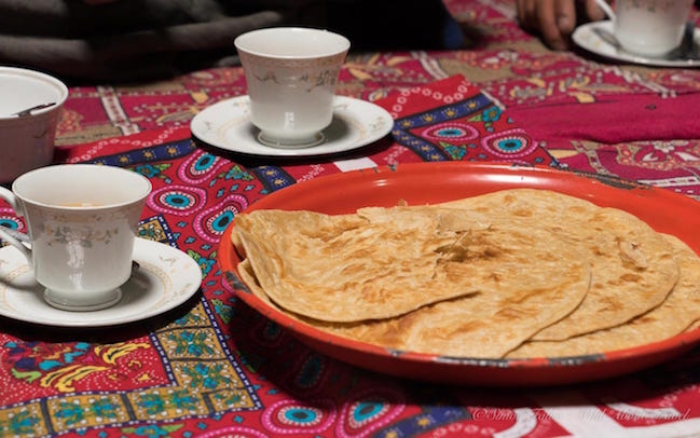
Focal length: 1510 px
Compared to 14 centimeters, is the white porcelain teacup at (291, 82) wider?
No.
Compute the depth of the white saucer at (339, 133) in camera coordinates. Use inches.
I'd say 41 inches.
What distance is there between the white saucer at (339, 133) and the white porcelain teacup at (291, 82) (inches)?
Roughly 3 inches in a straight line.
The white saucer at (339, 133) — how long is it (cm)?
Roughly 14 centimeters at its longest.
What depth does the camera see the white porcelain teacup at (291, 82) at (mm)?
The camera is 997 millimeters from the white porcelain teacup at (291, 82).
